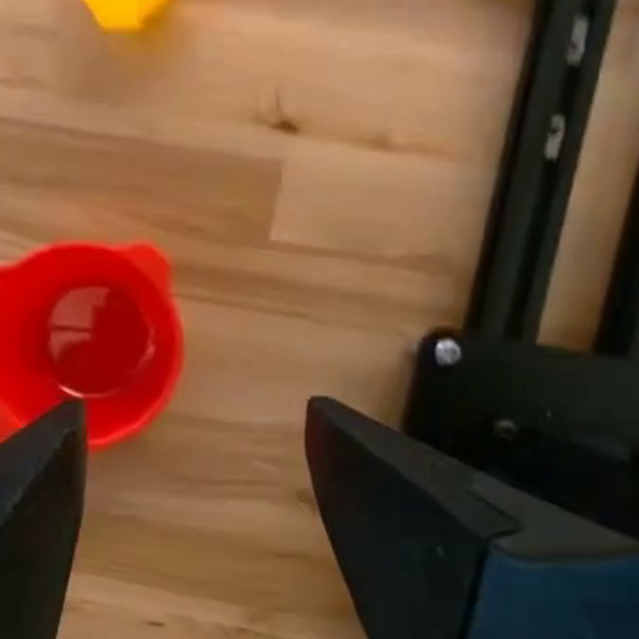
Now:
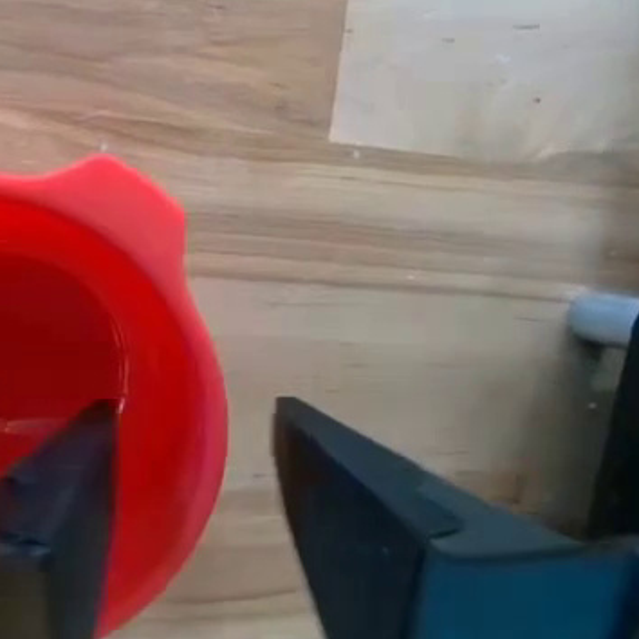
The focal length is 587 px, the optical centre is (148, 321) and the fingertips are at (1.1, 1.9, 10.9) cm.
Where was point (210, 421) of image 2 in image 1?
[174, 376]
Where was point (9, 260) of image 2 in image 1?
[104, 283]
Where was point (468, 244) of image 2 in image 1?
[346, 297]
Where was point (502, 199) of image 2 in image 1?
[369, 275]
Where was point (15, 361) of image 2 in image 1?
[101, 332]
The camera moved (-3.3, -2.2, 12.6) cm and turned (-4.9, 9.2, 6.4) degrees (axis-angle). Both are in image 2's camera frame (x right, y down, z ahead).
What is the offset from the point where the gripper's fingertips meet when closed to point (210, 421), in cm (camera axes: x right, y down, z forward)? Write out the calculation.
In image 1: (174, 376)
Lens distortion: small
With the camera's turn undone = (174, 376) rotated by (4.9, -9.2, -6.4) degrees = (83, 328)
Shift in x = 83 - 210 = -127 px
Pixels from centre = 83 - 148 = -65 px
Depth = (focal length * move right - pixels from centre * move ahead) / shift = (587 * (-3.3) - (-65) * 12.6) / (-127) = (-1937.1 - (-819)) / (-127) = -1118.1 / (-127) = 8.8 cm
Right of the camera = (x - centre x) * depth / focal length = (210 - 148) * 8.8 / 587 = 0.9 cm
Down from the camera = (y - centre y) * depth / focal length = (421 - 321) * 8.8 / 587 = 1.5 cm
Offset = (right, down, depth) - fingertips = (0.9, 1.5, 8.8) - (1.1, 1.9, 10.9) = (-0.2, -0.4, -2.1) cm
If I closed now, would that point be between the fingertips? maybe
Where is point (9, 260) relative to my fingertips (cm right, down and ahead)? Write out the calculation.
In image 1: (104, 283)
Lens distortion: small, but there's too little parallax to triangulate reliably
Estimated depth ≈ 11.9 cm
Right of the camera = (x - centre x) * depth / focal length = (9 - 148) * 11.9 / 587 = -2.8 cm
Down from the camera = (y - centre y) * depth / focal length = (260 - 321) * 11.9 / 587 = -1.2 cm
Offset = (right, down, depth) - fingertips = (-2.8, -1.2, 11.9) - (1.1, 1.9, 10.9) = (-3.9, -3.1, 1.0) cm
If I closed now, would that point be between the fingertips? no
